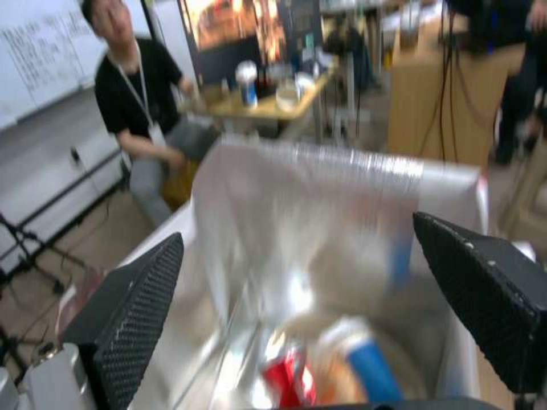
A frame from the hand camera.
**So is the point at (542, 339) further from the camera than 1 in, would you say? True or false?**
True

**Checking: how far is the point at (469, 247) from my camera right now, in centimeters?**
8.8 cm

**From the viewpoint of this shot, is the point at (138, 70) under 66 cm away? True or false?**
False

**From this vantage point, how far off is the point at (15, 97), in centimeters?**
177.9 cm

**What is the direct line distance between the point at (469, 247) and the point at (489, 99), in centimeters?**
140.4 cm

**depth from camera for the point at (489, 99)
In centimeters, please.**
115.0 cm

